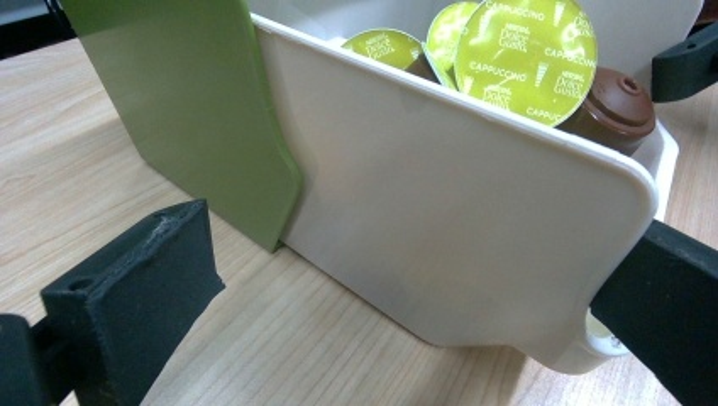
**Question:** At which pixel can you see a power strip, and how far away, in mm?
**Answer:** The camera can't see the power strip from here.

**Question:** Give a pixel on the table, and its distance along the optical axis in mm.
**Answer:** [75, 153], 241 mm

